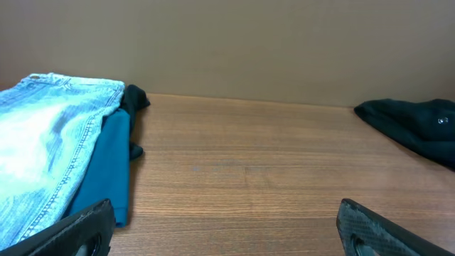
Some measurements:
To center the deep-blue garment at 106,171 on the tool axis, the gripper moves 6.4 inches to the left and 4.5 inches down.
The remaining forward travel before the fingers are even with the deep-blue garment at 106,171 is 7.1 inches.
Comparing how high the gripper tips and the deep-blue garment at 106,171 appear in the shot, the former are lower.
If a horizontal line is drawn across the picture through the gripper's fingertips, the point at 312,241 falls below it.
